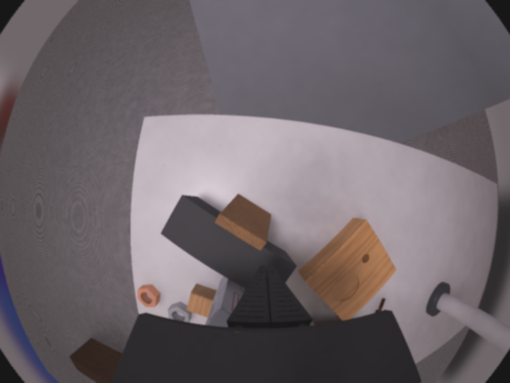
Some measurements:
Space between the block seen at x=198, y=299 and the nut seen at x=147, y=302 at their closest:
0.05 m
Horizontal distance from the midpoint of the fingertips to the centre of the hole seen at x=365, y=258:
0.14 m
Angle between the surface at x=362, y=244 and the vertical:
90 degrees
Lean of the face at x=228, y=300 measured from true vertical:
0 degrees
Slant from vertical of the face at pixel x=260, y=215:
20 degrees
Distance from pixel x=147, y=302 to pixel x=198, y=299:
0.10 m
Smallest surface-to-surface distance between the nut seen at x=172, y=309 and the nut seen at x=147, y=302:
0.02 m
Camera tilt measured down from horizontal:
86 degrees
